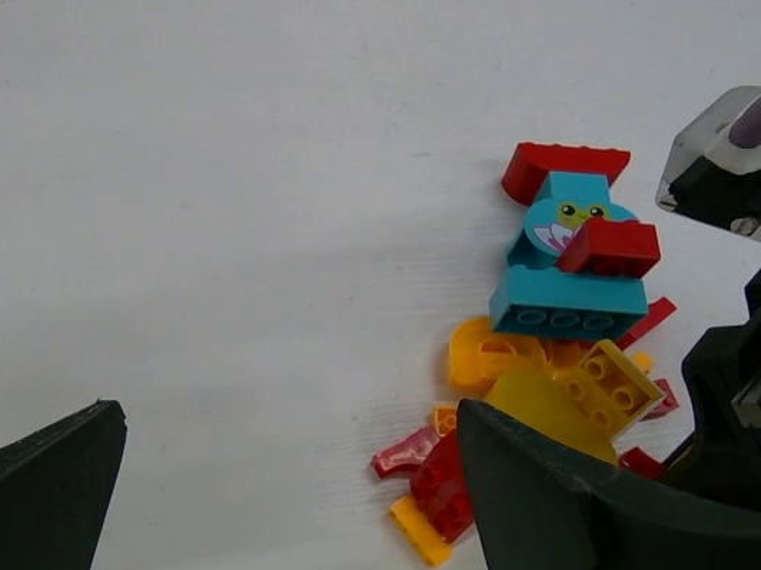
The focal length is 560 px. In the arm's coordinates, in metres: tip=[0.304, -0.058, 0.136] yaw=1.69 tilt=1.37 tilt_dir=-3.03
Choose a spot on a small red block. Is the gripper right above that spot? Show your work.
Small red block: pixel (638, 457)
Going straight down, the gripper lands at: (297, 510)
Error right in the image ≈ 0.160 m
Error up in the image ≈ 0.019 m
Image right, in the arm's axes = (cos(yaw), sin(yaw)) = (cos(1.69), sin(1.69)) = (-0.119, 0.993)
Image up, in the arm's axes = (-sin(yaw), cos(yaw)) = (-0.993, -0.119)
Move = error right × image right + error up × image up = 0.160 × (-0.119, 0.993) + 0.019 × (-0.993, -0.119) = (-0.038, 0.157) m
Goal = tip + move = (0.304, -0.058) + (-0.038, 0.157) = (0.266, 0.099) m
Length of the move = √((-0.038)² + 0.157²) = 0.162 m
Lined up (within 0.02 m)? 0.162 ≥ 0.02, so no
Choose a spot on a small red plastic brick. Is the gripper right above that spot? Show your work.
Small red plastic brick: pixel (607, 249)
Going straight down, the gripper lands at: (297, 510)
Error right in the image ≈ 0.142 m
Error up in the image ≈ 0.100 m
Image right, in the arm's axes = (cos(yaw), sin(yaw)) = (cos(1.69), sin(1.69)) = (-0.119, 0.993)
Image up, in the arm's axes = (-sin(yaw), cos(yaw)) = (-0.993, -0.119)
Move = error right × image right + error up × image up = 0.142 × (-0.119, 0.993) + 0.100 × (-0.993, -0.119) = (-0.116, 0.129) m
Goal = tip + move = (0.304, -0.058) + (-0.116, 0.129) = (0.188, 0.071) m
Length of the move = √((-0.116)² + 0.129²) = 0.173 m
Lined up (within 0.02 m)? 0.173 ≥ 0.02, so no
